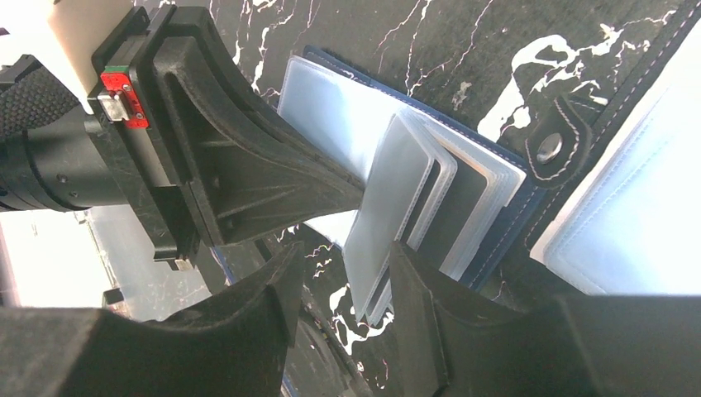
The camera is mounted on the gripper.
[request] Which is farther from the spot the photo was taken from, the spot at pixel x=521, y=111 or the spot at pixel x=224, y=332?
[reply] spot at pixel x=521, y=111
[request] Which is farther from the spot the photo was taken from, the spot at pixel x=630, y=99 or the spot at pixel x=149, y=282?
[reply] spot at pixel x=149, y=282
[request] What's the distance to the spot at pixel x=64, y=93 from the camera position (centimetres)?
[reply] 13.4
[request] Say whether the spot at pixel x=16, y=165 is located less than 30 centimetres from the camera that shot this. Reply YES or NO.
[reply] YES
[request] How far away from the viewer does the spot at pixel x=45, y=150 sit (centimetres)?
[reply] 13.5
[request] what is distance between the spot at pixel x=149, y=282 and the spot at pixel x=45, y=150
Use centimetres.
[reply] 49.1
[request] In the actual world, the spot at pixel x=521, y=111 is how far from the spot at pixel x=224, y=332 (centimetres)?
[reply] 13.8
